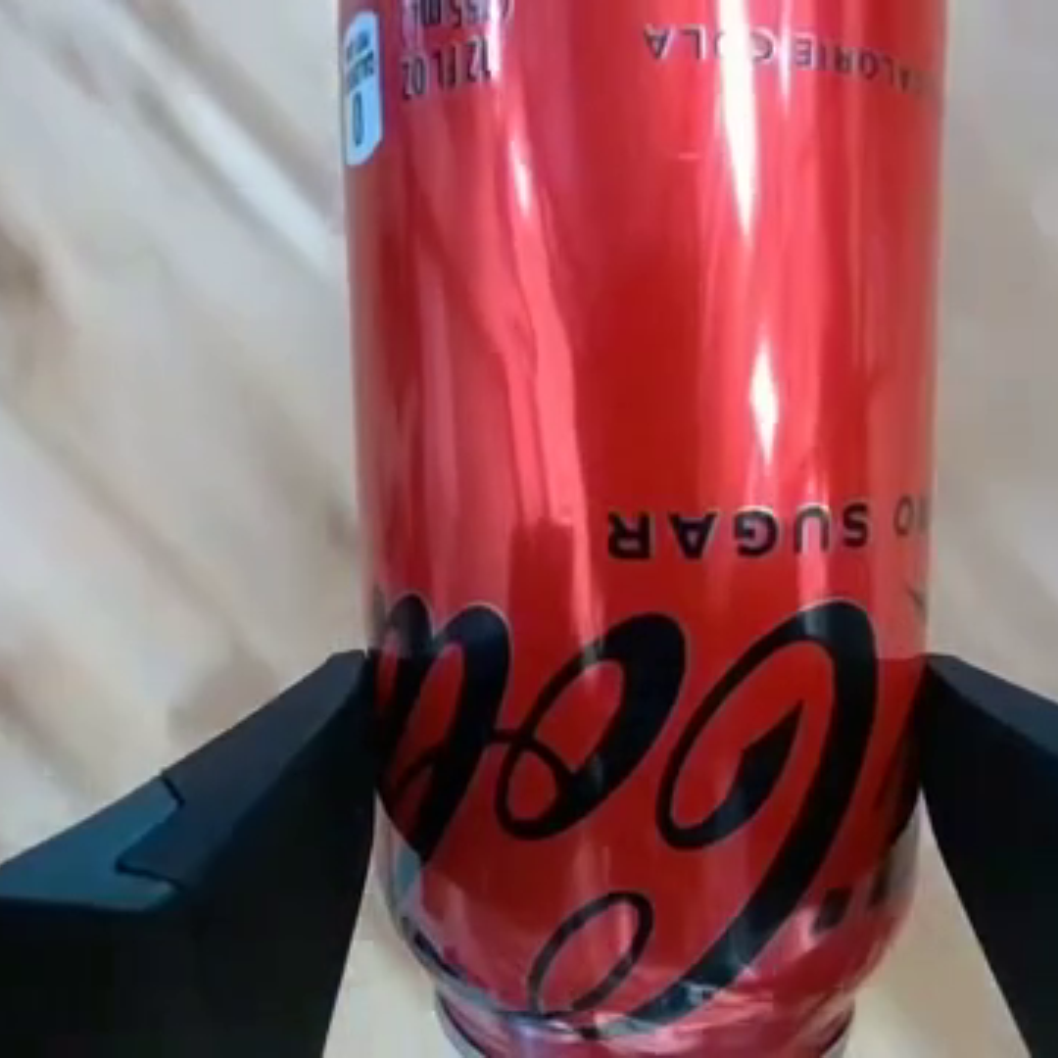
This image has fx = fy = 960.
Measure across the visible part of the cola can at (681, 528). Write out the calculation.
Real size ≈ 5.3 cm
Endpoints: (365, 528), (927, 528)
Size in the image = 927 - 365 = 562 px
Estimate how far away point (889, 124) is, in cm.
8.2
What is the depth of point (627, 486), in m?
0.078
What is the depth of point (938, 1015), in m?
0.212
